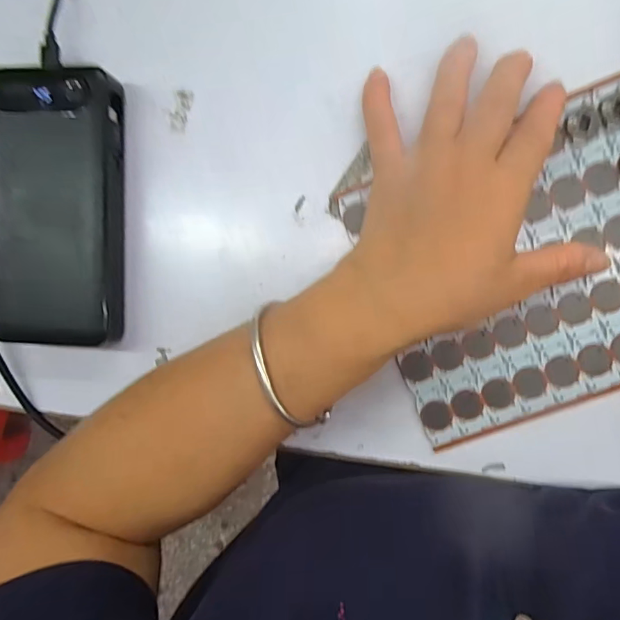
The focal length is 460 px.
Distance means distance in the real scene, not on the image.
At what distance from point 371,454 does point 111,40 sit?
0.961ft

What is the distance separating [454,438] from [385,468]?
0.04m

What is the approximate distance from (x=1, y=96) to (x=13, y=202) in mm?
60

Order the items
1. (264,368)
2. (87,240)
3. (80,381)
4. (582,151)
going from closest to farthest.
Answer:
(264,368) < (582,151) < (87,240) < (80,381)

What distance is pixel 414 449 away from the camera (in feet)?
0.88

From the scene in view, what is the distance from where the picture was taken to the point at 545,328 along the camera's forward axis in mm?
251

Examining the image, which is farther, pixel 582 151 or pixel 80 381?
pixel 80 381

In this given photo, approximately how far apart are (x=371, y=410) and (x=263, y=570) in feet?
0.34

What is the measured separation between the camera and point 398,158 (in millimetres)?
242

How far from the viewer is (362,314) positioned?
214 millimetres

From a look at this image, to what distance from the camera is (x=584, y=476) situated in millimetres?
256

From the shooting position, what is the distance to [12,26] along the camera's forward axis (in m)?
0.29

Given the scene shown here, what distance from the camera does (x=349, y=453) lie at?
0.27 m

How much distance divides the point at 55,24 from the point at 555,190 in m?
0.30

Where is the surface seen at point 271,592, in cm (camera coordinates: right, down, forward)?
(-1.5, 11.6, 18.9)

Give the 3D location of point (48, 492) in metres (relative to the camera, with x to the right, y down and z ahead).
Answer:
(-0.128, 0.090, 0.231)

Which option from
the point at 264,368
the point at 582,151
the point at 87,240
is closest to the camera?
the point at 264,368

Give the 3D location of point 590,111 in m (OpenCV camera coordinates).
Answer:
(0.149, -0.105, 0.241)

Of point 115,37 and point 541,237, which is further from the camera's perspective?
point 115,37

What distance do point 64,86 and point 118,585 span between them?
0.26m

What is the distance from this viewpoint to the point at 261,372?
0.22 metres

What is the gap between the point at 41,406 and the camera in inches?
11.97
